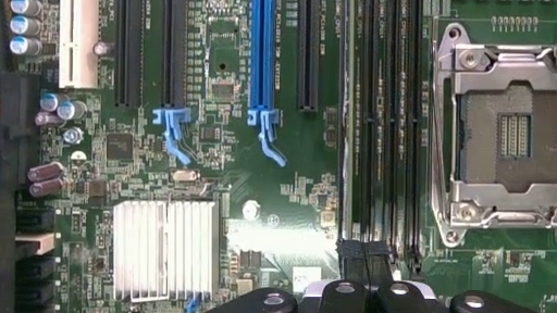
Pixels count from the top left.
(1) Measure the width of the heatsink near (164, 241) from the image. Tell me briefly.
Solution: 4.6 cm, roughly.
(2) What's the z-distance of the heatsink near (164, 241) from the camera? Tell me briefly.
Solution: About 18.9 cm.
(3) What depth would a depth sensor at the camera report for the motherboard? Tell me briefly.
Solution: Estimated at 20.0 cm.
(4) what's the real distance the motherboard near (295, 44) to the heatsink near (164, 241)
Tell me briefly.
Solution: My estimate is 10.6 cm.
